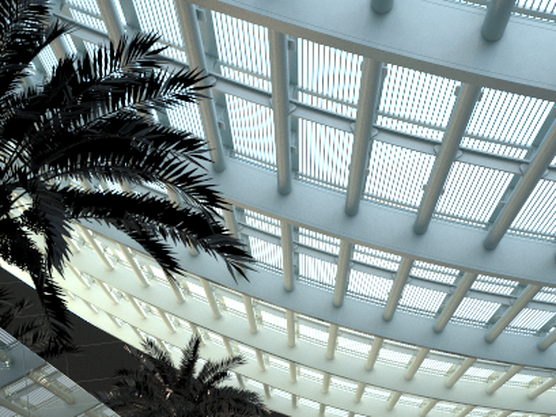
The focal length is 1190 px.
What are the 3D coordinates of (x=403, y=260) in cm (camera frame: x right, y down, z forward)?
(186, 78, 1811)

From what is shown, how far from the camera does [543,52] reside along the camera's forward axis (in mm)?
10611

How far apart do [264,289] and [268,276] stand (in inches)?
10.5

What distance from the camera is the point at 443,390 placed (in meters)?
28.0

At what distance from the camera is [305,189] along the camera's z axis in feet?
54.8

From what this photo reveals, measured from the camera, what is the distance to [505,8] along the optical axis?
10071mm

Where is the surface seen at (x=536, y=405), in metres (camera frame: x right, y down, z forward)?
(6.04, 4.56, 27.83)

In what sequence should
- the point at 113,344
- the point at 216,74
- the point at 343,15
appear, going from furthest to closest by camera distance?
the point at 113,344
the point at 216,74
the point at 343,15

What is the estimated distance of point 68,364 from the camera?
135ft

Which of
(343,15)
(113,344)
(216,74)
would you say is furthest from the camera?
(113,344)

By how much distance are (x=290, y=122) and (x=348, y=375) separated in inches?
549

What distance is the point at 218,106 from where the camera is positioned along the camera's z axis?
610 inches

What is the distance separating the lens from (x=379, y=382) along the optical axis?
92.1 feet

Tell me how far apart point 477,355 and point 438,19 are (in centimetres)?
1236

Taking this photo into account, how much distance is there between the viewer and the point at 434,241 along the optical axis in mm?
16454

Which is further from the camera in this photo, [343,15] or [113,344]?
[113,344]

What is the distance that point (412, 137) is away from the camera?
13761 mm

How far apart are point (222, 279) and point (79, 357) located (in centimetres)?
1987

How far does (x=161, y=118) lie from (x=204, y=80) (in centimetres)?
329

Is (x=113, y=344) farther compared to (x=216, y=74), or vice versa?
(x=113, y=344)

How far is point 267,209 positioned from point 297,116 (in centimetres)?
295

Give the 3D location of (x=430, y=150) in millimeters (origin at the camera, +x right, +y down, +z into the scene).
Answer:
(1669, -602, 13730)
